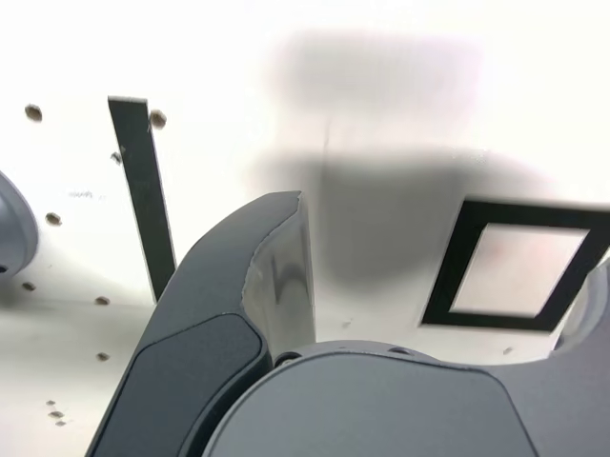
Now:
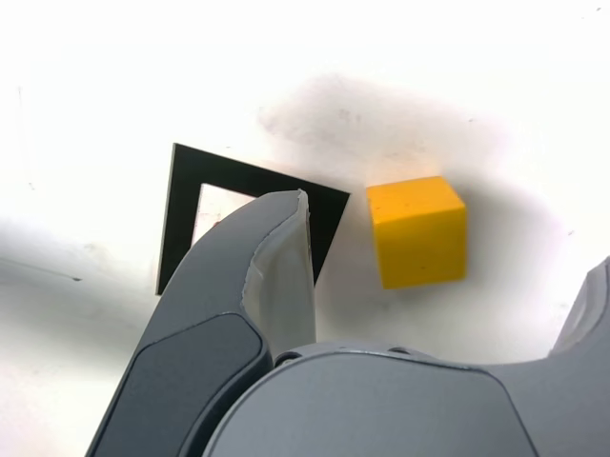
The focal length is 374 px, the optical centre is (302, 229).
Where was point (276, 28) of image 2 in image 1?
[590, 80]
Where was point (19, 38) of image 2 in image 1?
[332, 139]
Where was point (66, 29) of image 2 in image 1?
[377, 122]
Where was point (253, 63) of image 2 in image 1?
[558, 116]
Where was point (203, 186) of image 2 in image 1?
[485, 230]
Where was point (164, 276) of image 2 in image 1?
[430, 310]
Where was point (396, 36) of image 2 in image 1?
out of view
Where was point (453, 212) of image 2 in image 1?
out of view
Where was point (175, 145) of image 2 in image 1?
[465, 200]
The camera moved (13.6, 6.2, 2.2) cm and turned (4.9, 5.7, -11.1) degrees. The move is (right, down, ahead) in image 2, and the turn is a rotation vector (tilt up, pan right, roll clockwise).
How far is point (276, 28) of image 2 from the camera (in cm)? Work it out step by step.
Same point in image 1: (590, 80)
Lens distortion: small
Corrected for the turn = (590, 80) rotated by (-4.9, -5.7, 11.1) degrees = (547, 173)
Shift in x = 547 − 276 = 271 px
Pixels from centre = 547 − 302 = 245 px
Depth = (focal length × move right − pixels from centre × move ahead) / shift = (374 × 13.6 − 245 × 2.2) / 271 = (5086.4 − 539) / 271 = 4547.4 / 271 = 16.8 cm
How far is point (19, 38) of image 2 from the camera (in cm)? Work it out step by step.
Same point in image 1: (332, 139)
Lens distortion: small
Corrected for the turn = (332, 139) rotated by (-4.9, -5.7, 11.1) degrees = (308, 176)
Shift in x = 308 − 19 = 289 px
Pixels from centre = 308 − 302 = 6 px
Depth = (focal length × move right − pixels from centre × move ahead) / shift = (374 × 13.6 − 6 × 2.2) / 289 = (5086.4 − 13.2) / 289 = 5073.2 / 289 = 17.6 cm
